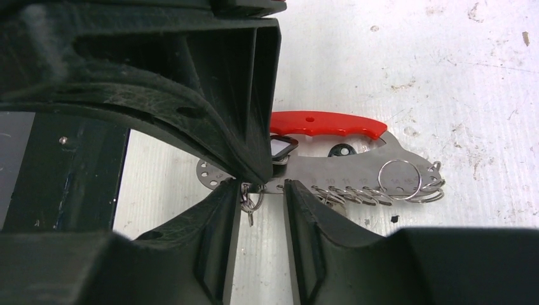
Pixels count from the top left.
Operator: Horizontally speaking, is the red grip at (324, 124) right of the tool tip? (yes/no)
Robot: Yes
Operator: how far ahead of the gripper tips is the red grip at (324, 124) along its axis
Robot: 6.6 centimeters
